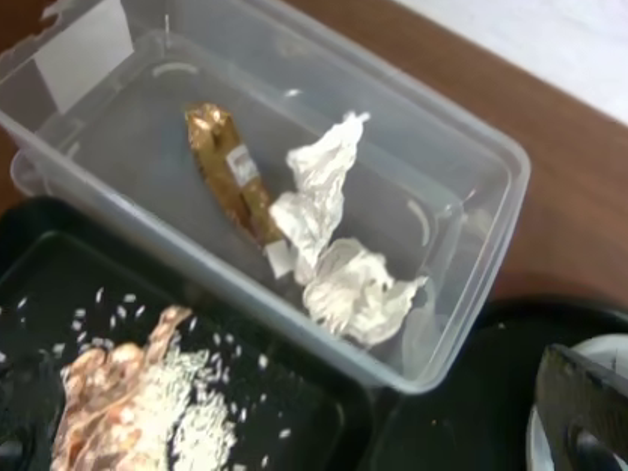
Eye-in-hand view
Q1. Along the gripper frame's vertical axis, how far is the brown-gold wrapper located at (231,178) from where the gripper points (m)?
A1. Down: 0.076 metres.

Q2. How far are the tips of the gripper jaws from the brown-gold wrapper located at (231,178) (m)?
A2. Approx. 0.287 metres.

